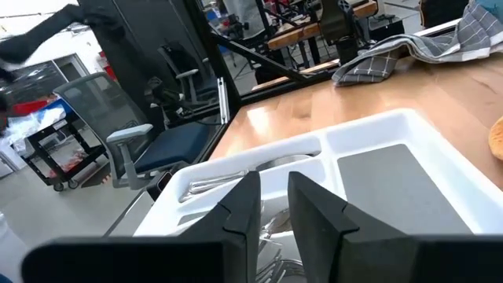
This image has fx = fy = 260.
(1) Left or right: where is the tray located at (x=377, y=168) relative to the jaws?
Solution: With the gripper as reference, the tray located at (x=377, y=168) sits to the right.
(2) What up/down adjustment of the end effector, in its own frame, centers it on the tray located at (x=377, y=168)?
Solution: In gripper coordinates, the vertical correction needed to align with the tray located at (x=377, y=168) is 9.6 cm down.
